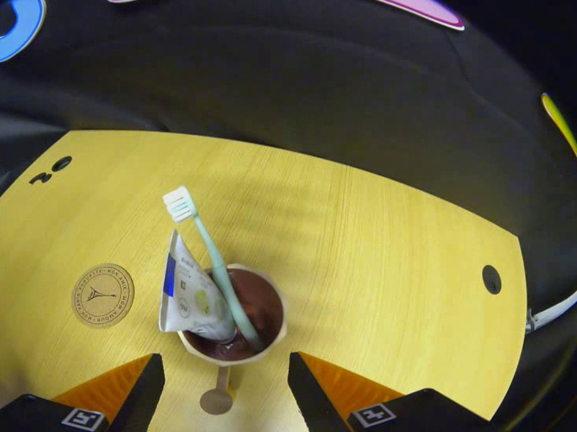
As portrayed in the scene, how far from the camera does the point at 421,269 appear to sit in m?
0.296

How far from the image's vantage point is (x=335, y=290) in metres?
0.265

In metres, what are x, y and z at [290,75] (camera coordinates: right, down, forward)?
(0.015, -0.197, 0.272)

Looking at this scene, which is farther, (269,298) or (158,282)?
(158,282)

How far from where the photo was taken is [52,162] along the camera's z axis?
0.388 meters

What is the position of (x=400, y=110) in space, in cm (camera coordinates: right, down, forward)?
(15.1, -15.2, 27.6)

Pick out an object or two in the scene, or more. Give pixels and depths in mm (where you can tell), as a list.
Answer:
- coaster (104, 295): 222 mm
- toothbrush (209, 250)
- desktop (385, 268): 290 mm
- cup (261, 299): 180 mm

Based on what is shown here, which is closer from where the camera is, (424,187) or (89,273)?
(89,273)

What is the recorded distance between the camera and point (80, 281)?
22.8 centimetres

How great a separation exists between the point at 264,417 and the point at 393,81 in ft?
1.373

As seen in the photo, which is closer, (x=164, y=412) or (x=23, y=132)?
(x=164, y=412)

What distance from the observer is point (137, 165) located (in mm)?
376

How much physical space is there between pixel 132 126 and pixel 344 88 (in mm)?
424

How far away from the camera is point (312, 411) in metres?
0.084

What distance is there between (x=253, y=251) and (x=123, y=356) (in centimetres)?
19.9

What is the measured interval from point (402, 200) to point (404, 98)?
17.7 centimetres

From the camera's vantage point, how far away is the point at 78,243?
0.263 meters

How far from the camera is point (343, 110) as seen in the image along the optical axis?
0.306m
